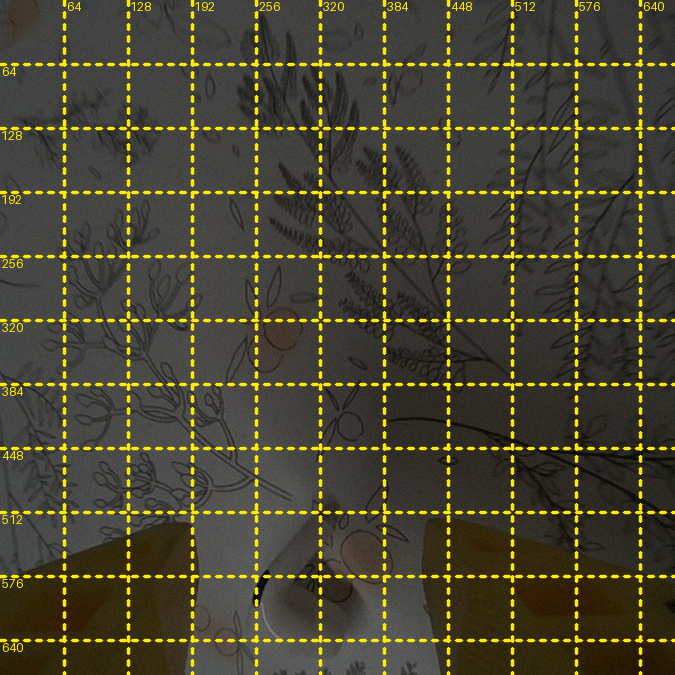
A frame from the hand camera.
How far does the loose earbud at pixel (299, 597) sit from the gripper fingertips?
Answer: 1.6 inches
